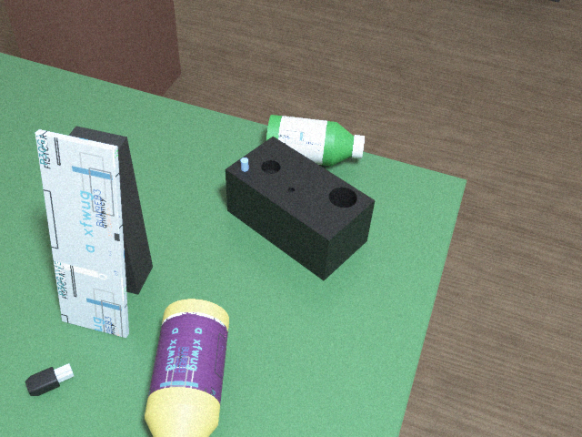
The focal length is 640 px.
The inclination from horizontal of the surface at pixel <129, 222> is 90°.
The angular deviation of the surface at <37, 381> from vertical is 90°.
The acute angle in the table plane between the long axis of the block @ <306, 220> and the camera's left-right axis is 42°.
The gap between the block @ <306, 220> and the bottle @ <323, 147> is 0.7 in.
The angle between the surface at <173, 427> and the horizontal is 34°.
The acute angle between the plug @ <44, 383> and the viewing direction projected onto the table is 58°.
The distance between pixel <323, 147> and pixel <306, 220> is 6.1 in.
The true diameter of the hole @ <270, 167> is 0.9 in.
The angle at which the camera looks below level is 48°.
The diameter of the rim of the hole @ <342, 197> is 1.2 in.
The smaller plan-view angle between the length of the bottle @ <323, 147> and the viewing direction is 85°.
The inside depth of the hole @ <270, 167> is 0.6 in.
